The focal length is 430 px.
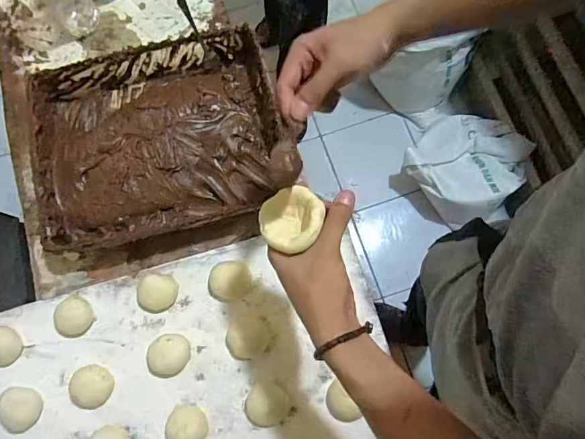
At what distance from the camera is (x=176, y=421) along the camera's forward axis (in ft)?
1.918

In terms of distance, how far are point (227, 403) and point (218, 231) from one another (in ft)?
0.798

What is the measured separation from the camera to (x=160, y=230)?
0.657 meters

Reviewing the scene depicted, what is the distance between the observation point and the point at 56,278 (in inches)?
25.63

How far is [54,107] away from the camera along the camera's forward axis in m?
0.669

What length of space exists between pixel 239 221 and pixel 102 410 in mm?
324

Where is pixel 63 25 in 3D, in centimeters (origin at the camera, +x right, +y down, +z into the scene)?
(-39.3, -33.2, 74.0)

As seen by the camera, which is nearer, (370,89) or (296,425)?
(370,89)

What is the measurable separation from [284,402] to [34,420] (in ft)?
1.121

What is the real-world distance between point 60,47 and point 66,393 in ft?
1.841

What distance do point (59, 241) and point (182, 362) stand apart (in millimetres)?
242

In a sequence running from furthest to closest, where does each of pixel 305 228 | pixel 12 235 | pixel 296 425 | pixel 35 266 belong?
pixel 12 235 > pixel 35 266 > pixel 296 425 > pixel 305 228

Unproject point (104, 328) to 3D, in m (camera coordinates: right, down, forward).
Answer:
(-0.271, 0.157, 0.620)

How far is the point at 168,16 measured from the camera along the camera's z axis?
0.736 meters

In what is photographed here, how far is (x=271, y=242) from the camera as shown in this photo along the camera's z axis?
0.403m

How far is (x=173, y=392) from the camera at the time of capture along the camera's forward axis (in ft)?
1.947

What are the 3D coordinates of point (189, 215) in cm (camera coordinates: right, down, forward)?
(-15.8, -0.6, 65.9)

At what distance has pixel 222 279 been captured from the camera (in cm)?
62.3

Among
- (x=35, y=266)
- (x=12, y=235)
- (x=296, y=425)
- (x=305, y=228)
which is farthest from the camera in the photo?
(x=12, y=235)

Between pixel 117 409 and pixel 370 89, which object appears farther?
pixel 117 409

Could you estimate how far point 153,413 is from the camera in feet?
1.939

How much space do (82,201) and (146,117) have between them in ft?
0.531
